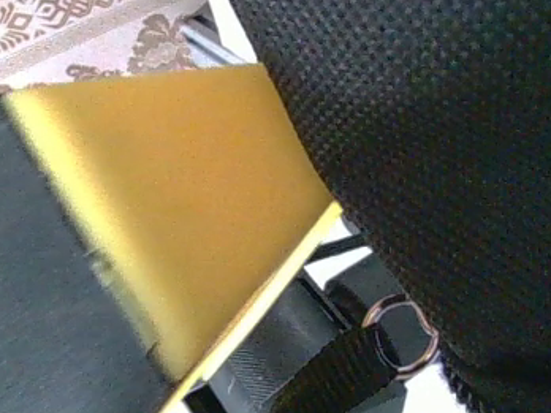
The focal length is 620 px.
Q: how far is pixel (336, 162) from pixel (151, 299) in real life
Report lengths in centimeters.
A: around 2.5 centimeters
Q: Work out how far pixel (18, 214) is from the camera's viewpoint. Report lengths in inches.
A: around 2.5 inches
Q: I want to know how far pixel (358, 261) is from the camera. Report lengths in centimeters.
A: around 31.2 centimeters
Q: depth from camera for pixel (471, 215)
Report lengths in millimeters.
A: around 65 millimeters
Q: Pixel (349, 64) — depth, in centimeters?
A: around 6.2 centimeters
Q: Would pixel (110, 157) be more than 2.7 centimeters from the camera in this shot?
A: yes
